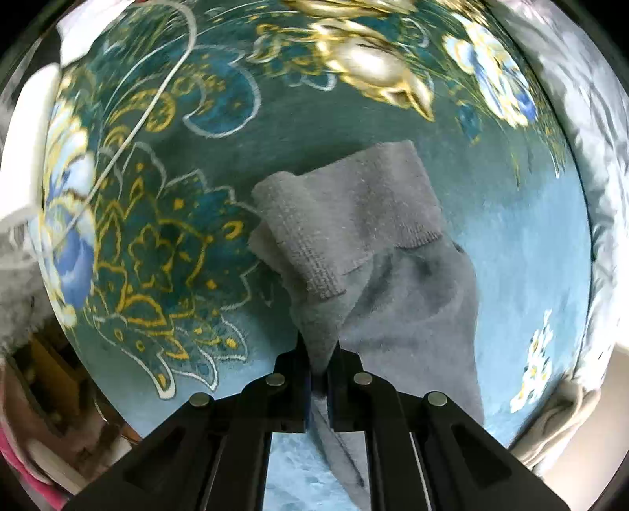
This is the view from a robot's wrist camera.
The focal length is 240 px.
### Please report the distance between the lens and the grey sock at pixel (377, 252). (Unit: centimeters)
~12.6 centimeters

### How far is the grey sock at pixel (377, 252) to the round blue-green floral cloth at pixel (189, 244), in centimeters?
~10.1 centimeters

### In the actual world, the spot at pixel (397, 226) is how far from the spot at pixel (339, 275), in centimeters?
~4.4 centimeters

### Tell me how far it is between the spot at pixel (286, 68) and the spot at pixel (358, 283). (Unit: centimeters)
~13.5 centimeters

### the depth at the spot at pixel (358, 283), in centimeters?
~11.9 centimeters

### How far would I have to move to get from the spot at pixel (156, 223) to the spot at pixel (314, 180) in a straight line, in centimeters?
~8.8 centimeters

